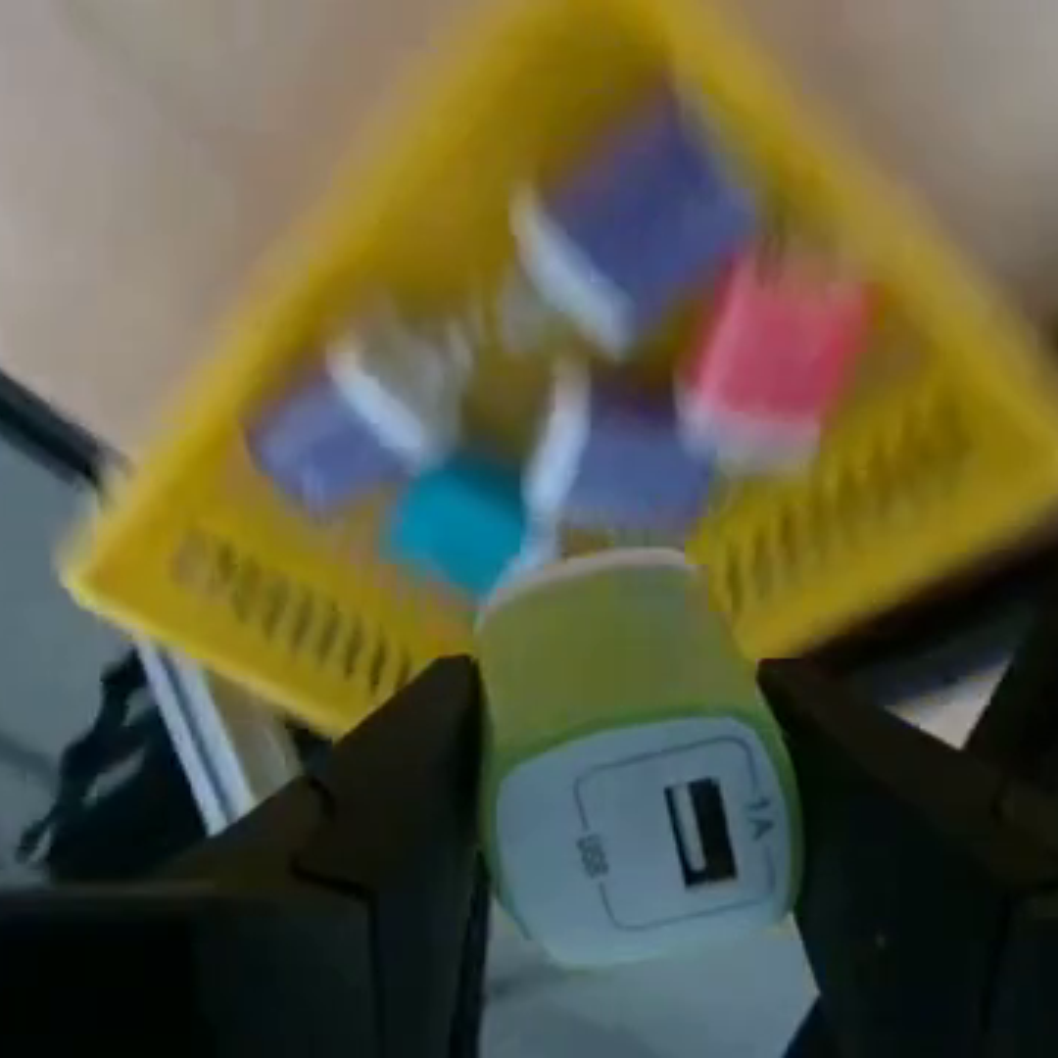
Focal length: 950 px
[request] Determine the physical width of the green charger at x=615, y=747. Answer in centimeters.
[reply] 2.6 cm
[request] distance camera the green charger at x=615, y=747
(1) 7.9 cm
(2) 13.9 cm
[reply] 1
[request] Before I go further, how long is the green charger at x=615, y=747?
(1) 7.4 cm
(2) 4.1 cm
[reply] 2
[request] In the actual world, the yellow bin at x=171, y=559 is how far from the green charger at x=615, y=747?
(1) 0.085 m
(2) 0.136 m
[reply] 2
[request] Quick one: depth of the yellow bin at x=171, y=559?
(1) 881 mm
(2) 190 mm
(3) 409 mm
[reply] 2
